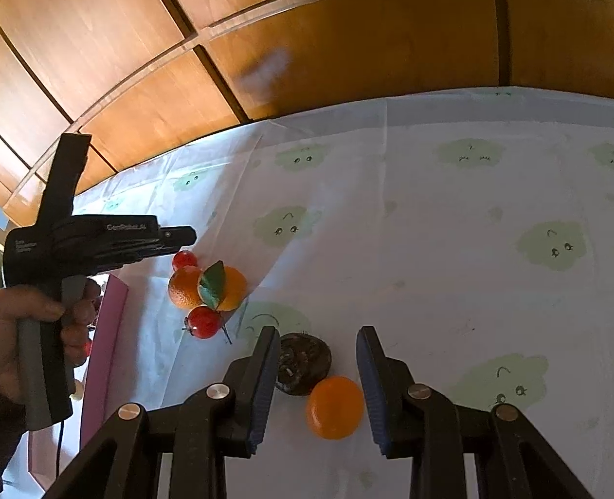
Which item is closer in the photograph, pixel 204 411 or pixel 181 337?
pixel 204 411

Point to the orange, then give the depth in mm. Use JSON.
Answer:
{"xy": [334, 407], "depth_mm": 152}

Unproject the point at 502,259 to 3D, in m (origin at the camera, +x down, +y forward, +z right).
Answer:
(0.007, 0.186, 0.143)

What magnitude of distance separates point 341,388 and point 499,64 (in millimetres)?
395

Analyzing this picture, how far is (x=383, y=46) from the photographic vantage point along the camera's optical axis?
0.290m

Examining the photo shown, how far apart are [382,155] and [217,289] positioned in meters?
0.199

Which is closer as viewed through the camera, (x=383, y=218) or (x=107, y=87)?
(x=383, y=218)

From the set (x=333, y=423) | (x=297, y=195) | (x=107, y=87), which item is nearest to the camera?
(x=333, y=423)

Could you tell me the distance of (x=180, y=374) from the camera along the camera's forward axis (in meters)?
0.228

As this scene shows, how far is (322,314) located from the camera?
21.7 centimetres

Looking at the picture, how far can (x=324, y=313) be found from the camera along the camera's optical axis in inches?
8.55

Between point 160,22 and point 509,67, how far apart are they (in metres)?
0.461

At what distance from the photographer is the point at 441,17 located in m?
0.238

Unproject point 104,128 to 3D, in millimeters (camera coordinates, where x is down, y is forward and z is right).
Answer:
(-242, 463, -406)

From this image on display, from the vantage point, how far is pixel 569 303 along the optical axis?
0.485 feet

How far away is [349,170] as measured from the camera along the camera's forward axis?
28.6 centimetres

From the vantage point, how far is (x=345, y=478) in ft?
0.480

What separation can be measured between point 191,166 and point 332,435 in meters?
0.390
